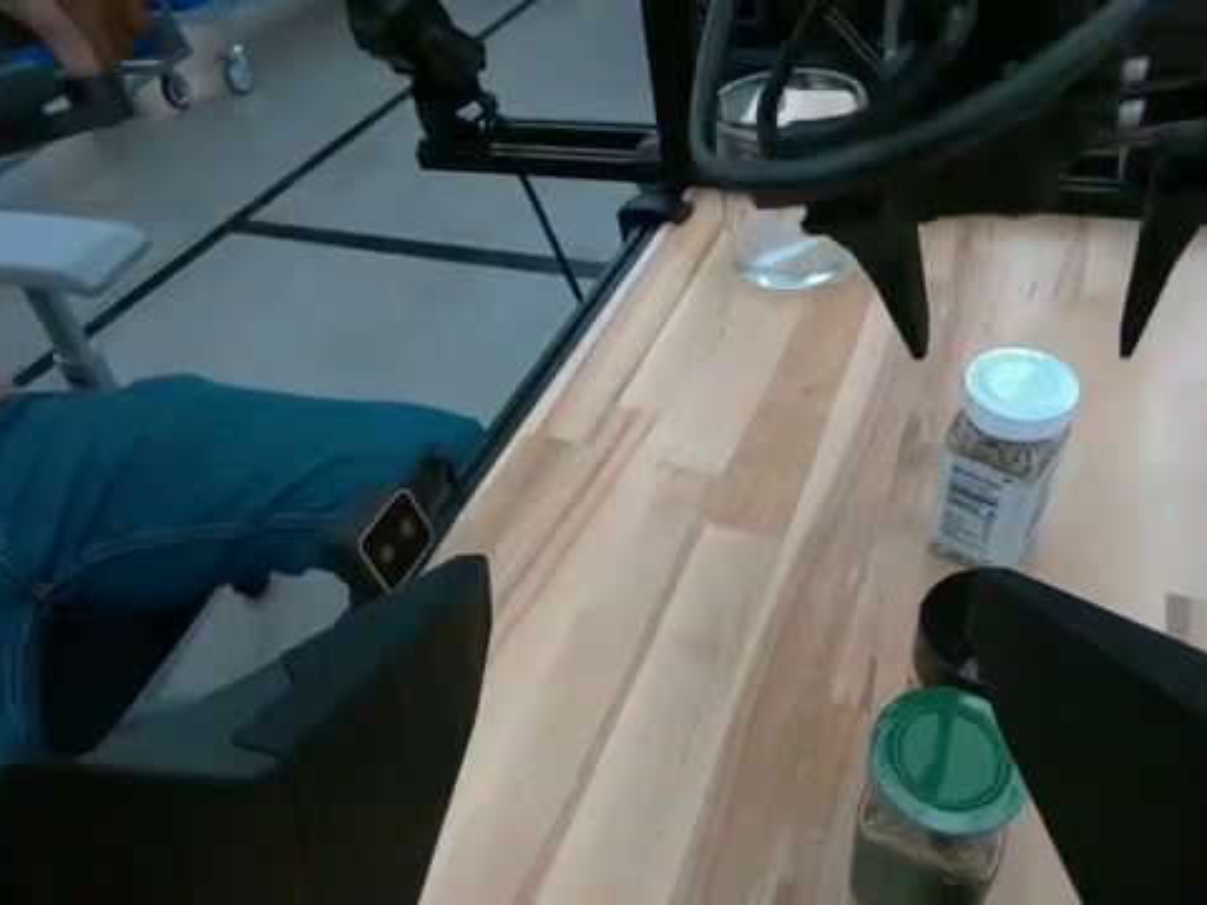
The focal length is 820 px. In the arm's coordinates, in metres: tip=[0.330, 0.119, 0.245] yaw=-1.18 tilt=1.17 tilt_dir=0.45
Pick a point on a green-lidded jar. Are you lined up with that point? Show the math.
Green-lidded jar: pixel (944, 795)
Going straight down, the gripper lands: below the image
Gap right in the image ≈ 0.049 m
Gap up in the image ≈ 0.034 m
Image right, in the arm's axes = (cos(yaw), sin(yaw)) = (cos(-1.18), sin(-1.18)) = (0.381, -0.925)
Image up, in the arm's axes = (-sin(yaw), cos(yaw)) = (0.925, 0.381)
Move = gap right × image right + gap up × image up = 0.049 × (0.381, -0.925) + 0.034 × (0.925, 0.381) = (0.050, -0.032) m
Goal = tip + move = (0.330, 0.119) + (0.050, -0.032) = (0.380, 0.087) m
Distance to move = √(0.050² + (-0.032)²) = 0.059 m
Lined up (within 0.02 m)? 0.059 ≥ 0.02, so no
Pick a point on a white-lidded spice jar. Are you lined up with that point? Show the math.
White-lidded spice jar: pixel (1022, 388)
Going straight down, the gripper lands: below the image
Gap right in the image ≈ 0.118 m
Gap up in the image ≈ 0.196 m
Image right, in the arm's axes = (cos(yaw), sin(yaw)) = (cos(-1.18), sin(-1.18)) = (0.381, -0.925)
Image up, in the arm's axes = (-sin(yaw), cos(yaw)) = (0.925, 0.381)
Move = gap right × image right + gap up × image up = 0.118 × (0.381, -0.925) + 0.196 × (0.925, 0.381) = (0.226, -0.034) m
Goal = tip + move = (0.330, 0.119) + (0.226, -0.034) = (0.556, 0.085) m
Distance to move = √(0.226² + (-0.034)²) = 0.229 m
Lined up (within 0.02 m)? 0.229 ≥ 0.02, so no
